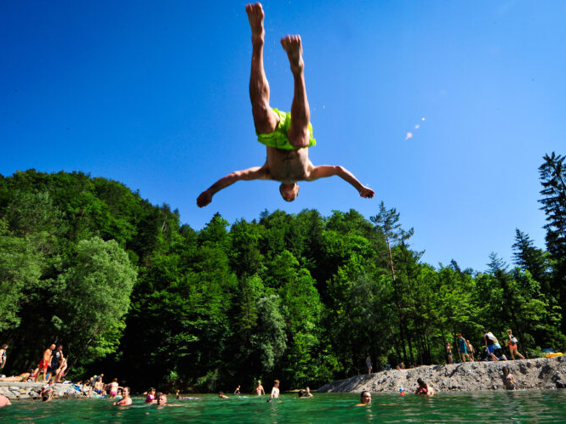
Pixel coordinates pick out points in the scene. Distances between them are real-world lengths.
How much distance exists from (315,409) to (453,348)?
30004mm

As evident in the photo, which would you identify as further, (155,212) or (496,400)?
(155,212)

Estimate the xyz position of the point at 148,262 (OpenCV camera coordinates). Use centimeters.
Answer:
(-1645, 626, 4212)

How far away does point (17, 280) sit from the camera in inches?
900

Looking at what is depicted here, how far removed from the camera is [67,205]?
1672 inches

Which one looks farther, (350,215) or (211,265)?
(350,215)

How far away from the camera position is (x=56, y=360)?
64.3 feet

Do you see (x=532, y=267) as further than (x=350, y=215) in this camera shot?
No

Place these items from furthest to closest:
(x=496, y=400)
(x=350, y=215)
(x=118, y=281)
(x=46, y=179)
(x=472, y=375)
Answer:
(x=350, y=215), (x=46, y=179), (x=118, y=281), (x=472, y=375), (x=496, y=400)

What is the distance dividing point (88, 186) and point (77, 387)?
41.6 meters

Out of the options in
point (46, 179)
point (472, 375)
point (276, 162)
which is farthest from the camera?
point (46, 179)

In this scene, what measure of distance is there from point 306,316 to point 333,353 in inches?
170

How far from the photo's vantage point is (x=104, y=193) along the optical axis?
5371cm

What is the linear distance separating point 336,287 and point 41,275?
24.6 meters

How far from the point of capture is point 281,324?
31.3 meters

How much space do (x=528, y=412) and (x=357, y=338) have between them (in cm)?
2222

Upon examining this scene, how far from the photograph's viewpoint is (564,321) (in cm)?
4082

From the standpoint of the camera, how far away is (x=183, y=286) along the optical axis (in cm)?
3372

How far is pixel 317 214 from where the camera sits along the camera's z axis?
59.3 m

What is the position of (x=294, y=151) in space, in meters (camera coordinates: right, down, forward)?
(0.13, -0.71, 3.99)

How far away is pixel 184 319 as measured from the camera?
3246cm

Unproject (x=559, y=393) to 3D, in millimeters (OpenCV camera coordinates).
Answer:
(10106, 6652, 12228)

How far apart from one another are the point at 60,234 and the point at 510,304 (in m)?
42.2
